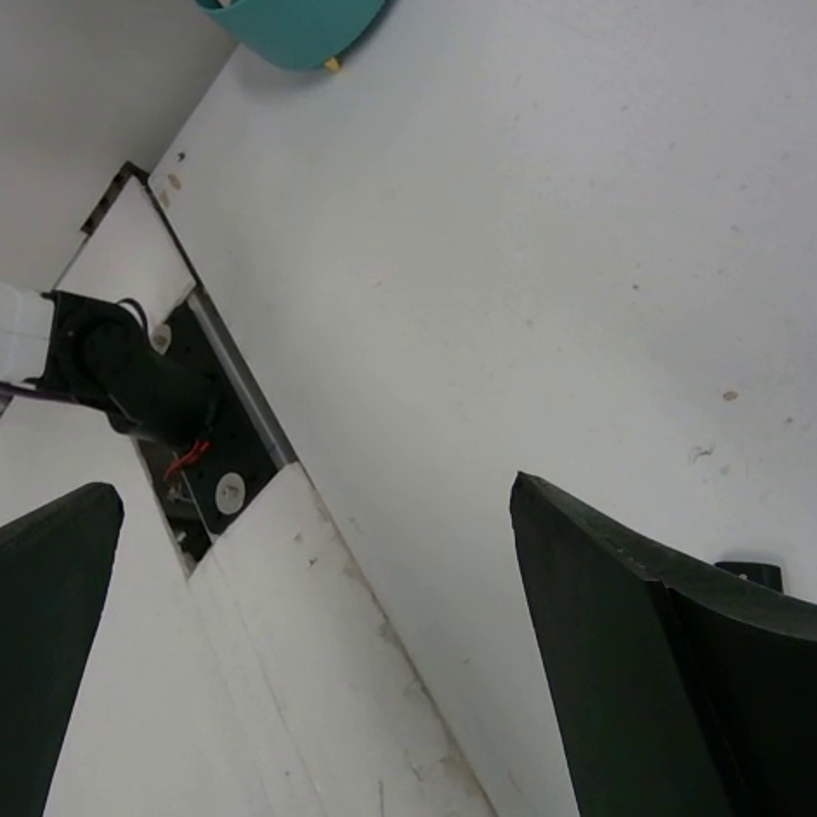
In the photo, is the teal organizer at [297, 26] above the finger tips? Yes.
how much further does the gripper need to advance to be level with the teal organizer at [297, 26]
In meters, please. About 0.422 meters.
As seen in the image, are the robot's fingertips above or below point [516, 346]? Below.
